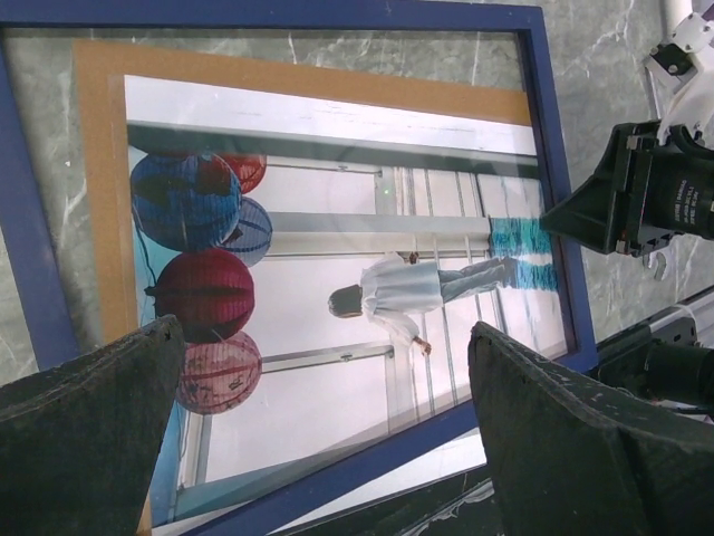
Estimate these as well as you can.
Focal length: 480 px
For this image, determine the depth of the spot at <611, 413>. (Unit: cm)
About 7.9 centimetres from the camera.
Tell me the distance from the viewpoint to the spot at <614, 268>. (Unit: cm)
Somewhere near 52.8 centimetres.
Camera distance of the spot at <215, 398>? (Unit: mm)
I'd say 305 millimetres.
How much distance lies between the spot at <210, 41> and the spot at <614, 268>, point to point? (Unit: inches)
Close to 18.1 inches.
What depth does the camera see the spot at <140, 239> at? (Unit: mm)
281 millimetres from the camera.
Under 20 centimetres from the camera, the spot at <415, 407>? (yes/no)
No.
